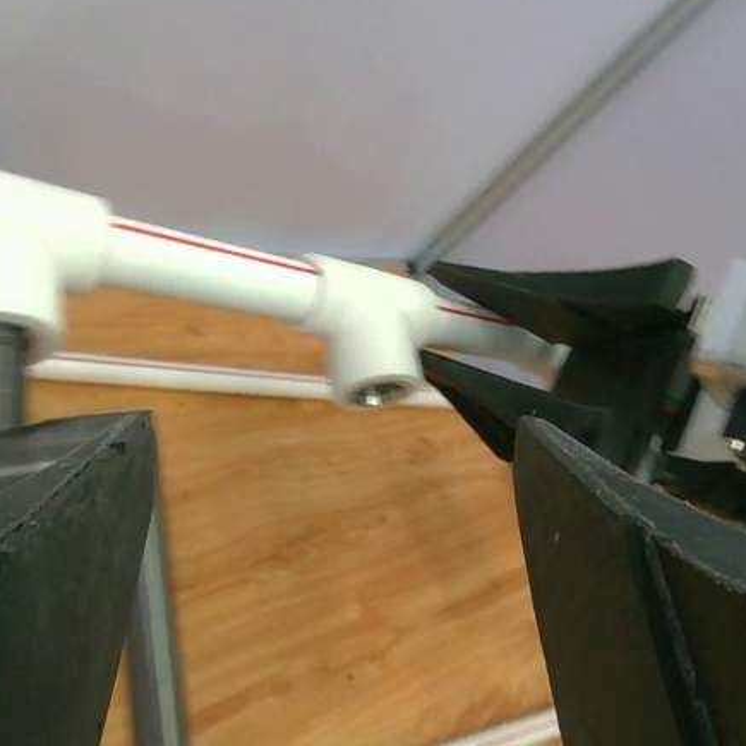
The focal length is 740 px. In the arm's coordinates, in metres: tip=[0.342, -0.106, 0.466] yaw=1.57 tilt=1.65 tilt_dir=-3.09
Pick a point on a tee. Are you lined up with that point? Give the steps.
Tee: pixel (6, 258)
Where the gripper would land if it went straight down: left of the picture
Gap right in the picture ≈ -0.070 m (measured in the arm's xy plane; from this camera angle, the point appears right of the landing spot)
Gap up in the picture ≈ 0.071 m
Picture right, in the arm's axes = (cos(yaw), sin(yaw)) = (cos(1.57), sin(1.57)) = (0.001, 1.000)
Picture up, in the arm's axes = (-sin(yaw), cos(yaw)) = (-1.000, 0.001)
Move = gap right × picture right + gap up × picture up = -0.070 × (0.001, 1.000) + 0.071 × (-1.000, 0.001) = (-0.071, -0.070) m
Goal = tip + move = (0.342, -0.106) + (-0.071, -0.070) = (0.271, -0.176) m
Distance to move = √((-0.071)² + (-0.070)²) = 0.100 m
Lined up (within 0.02 m)? 0.100 ≥ 0.02, so no
